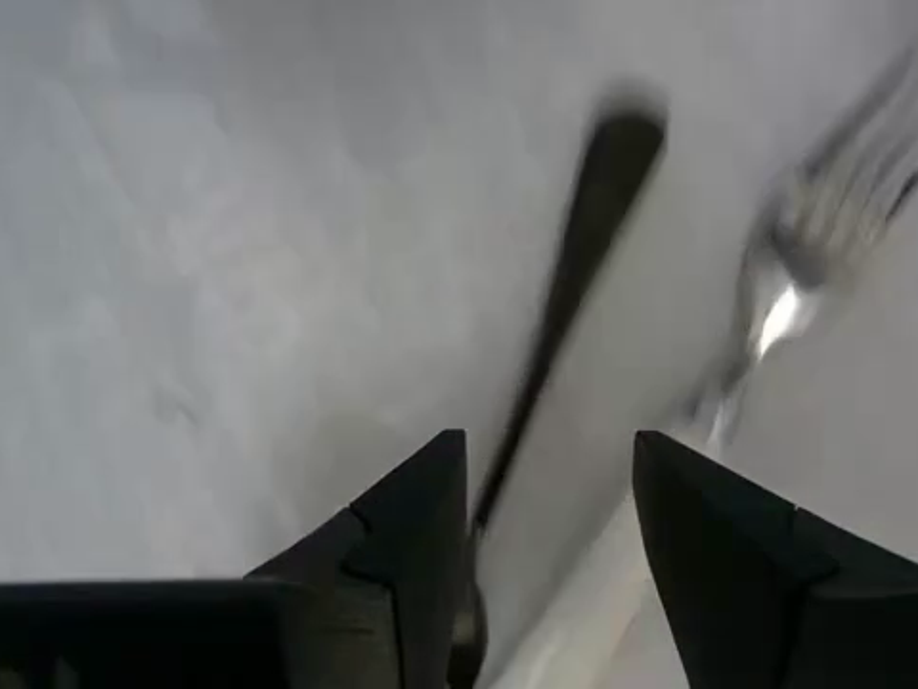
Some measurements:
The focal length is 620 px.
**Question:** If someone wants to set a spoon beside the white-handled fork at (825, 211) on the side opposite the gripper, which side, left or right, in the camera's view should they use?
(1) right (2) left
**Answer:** 1

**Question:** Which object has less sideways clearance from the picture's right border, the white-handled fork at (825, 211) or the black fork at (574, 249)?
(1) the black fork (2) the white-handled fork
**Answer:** 2

